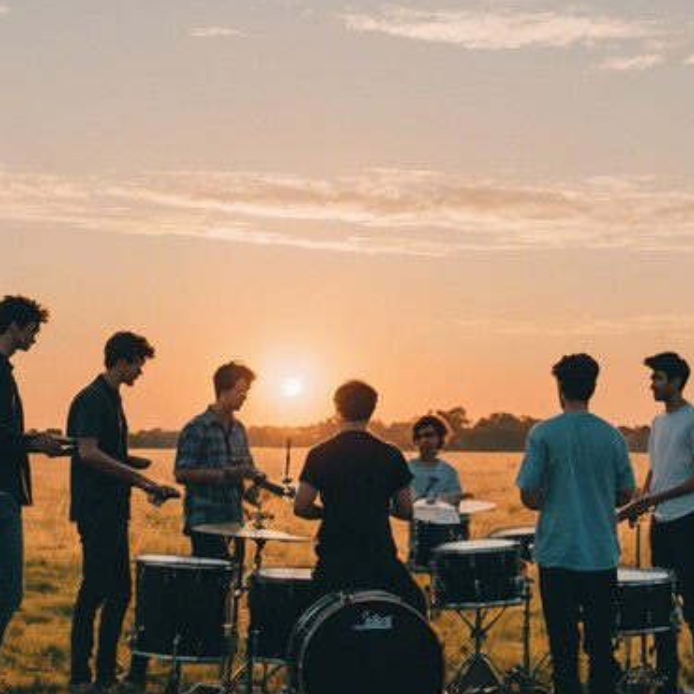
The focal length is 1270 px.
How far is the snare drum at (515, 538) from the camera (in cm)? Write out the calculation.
Endpoints: (491, 534), (533, 560)
Physical size ≈ 36.0 cm
Apparent size = sqrt((533 - 491)^2 + (560 - 534)^2) = 49 px
Distance from the camera = focal length * physical size / apparent size = 1270 * 36.0 / 49 = 933.1 cm
